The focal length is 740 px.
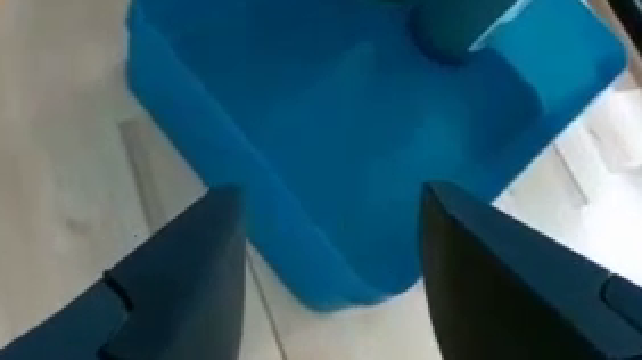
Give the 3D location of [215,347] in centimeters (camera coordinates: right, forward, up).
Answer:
(-1.2, 8.2, -1.8)

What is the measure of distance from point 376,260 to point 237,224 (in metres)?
0.32

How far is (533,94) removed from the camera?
1.648 ft

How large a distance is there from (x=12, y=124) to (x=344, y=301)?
17.9 centimetres

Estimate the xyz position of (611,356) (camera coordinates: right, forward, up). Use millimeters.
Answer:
(24, 64, -14)

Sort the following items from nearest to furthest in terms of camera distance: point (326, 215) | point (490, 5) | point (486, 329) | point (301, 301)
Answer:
point (486, 329), point (301, 301), point (326, 215), point (490, 5)

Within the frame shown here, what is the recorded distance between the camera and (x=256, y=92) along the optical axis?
41.4 cm

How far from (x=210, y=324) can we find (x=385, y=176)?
0.35 m

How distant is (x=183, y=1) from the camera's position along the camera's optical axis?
377 mm

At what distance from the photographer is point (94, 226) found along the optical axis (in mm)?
346

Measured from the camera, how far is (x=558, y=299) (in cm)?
7.3

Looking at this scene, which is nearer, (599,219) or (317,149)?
(317,149)

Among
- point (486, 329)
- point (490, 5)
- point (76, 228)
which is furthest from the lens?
point (490, 5)

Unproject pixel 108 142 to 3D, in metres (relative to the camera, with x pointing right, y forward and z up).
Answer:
(-0.107, 0.365, 0.019)

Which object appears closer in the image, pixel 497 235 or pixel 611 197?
pixel 497 235

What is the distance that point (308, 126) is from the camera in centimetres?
42.0

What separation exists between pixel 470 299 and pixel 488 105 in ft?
1.34

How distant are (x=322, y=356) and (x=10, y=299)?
0.478ft

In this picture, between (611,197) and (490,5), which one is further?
(611,197)

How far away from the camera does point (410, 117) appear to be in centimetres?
45.3

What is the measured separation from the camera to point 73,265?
0.34 metres

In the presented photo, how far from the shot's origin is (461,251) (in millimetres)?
91

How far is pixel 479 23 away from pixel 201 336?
40.2 centimetres
